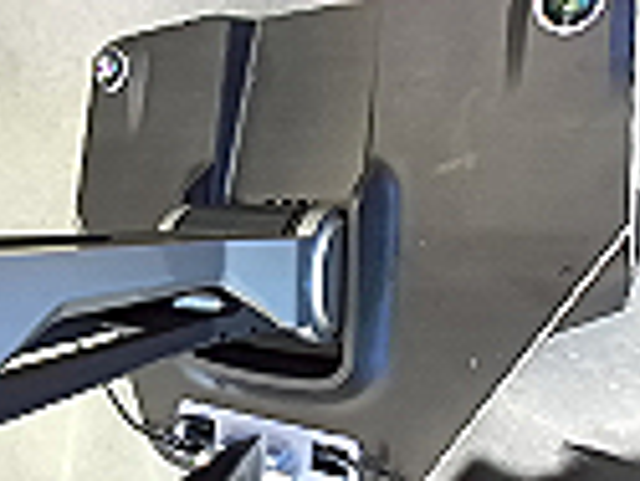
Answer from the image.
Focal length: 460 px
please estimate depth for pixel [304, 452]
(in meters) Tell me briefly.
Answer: In camera coordinates, pixel [304, 452] has a depth of 0.451 meters.
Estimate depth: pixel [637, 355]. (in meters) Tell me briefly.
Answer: Pixel [637, 355] has a depth from the camera of 0.594 meters.
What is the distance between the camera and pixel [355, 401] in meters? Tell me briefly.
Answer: The range from the camera to pixel [355, 401] is 0.428 meters.
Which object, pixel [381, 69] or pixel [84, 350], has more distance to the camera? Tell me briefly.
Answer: Between pixel [381, 69] and pixel [84, 350], the greater distance from the camera belongs to pixel [381, 69].
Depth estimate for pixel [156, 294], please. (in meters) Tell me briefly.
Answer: Seen from the camera, pixel [156, 294] lies at a depth of 0.259 meters.
